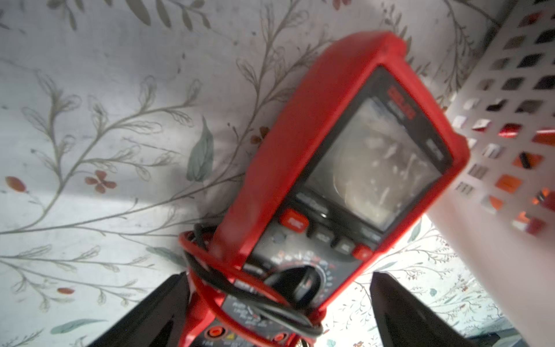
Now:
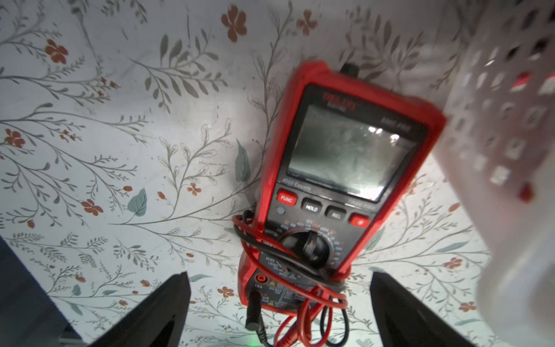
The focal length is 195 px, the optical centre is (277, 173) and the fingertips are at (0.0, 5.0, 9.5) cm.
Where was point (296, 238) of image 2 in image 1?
[282, 273]
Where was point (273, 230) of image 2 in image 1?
[257, 266]
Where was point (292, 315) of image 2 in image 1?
out of view
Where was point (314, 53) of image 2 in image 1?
[338, 37]
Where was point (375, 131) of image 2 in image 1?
[414, 152]
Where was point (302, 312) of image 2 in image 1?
out of view
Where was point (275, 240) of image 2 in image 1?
[258, 281]
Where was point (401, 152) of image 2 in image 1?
[423, 182]
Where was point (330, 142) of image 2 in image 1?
[370, 153]
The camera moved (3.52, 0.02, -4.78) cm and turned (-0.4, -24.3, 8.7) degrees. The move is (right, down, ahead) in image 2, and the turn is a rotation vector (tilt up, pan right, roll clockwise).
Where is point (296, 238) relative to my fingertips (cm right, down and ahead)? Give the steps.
In image 1: (282, 273)
Lens distortion: small
With the camera's turn undone = (282, 273) rotated by (0.4, 24.3, -8.7) degrees = (389, 275)
Parallax in x = 389 - 296 = 93 px
Pixels from centre = 389 - 277 = 112 px
Depth = (focal length · move right - pixels from centre · move ahead) / parallax = (195 · 3.52 - 112 · (-4.78)) / 93 = (686.4 - (-535.36)) / 93 = 1221.76 / 93 = 13.1 cm
Right of the camera ≈ 1.3 cm
Down from the camera ≈ 4.1 cm
From the fingertips = (right, down, depth) - fingertips = (1.3, 4.1, 13.1) - (0.0, 5.0, 9.5) = (1.3, -0.9, 3.6) cm
Between the fingers? no
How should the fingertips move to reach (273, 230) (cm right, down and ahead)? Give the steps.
In image 1: (257, 266)
Lens distortion: small
With the camera's turn undone = (257, 266) rotated by (0.4, 24.3, -8.7) degrees = (357, 266)
Parallax in x = 357 - 273 = 84 px
Pixels from centre = 357 - 277 = 80 px
Depth = (focal length · move right - pixels from centre · move ahead) / parallax = (195 · 3.52 - 80 · (-4.78)) / 84 = (686.4 - (-382.4)) / 84 = 1068.8 / 84 = 12.7 cm
Right of the camera ≈ -0.2 cm
Down from the camera ≈ 3.5 cm
From the fingertips = (right, down, depth) - fingertips = (-0.2, 3.5, 12.7) - (0.0, 5.0, 9.5) = (-0.2, -1.5, 3.2) cm
Between the fingers? no
